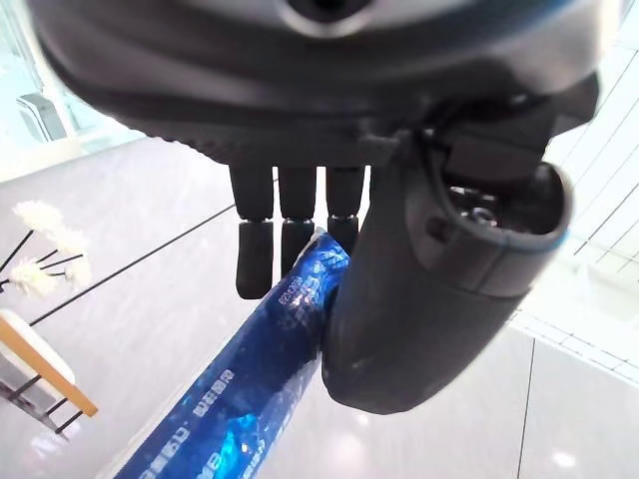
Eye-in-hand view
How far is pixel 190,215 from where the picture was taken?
about 65.4 cm
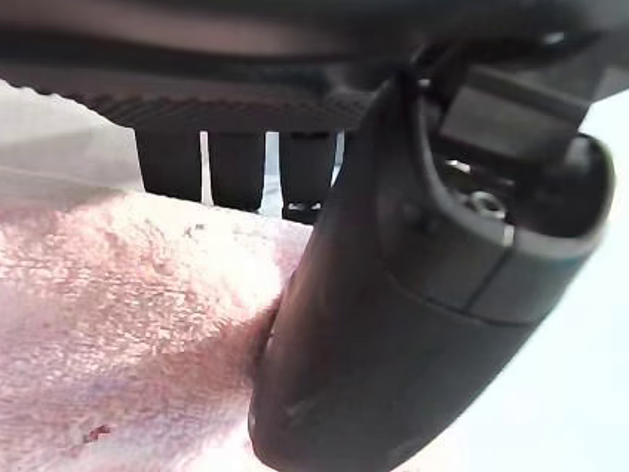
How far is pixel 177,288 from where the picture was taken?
about 9.5 cm
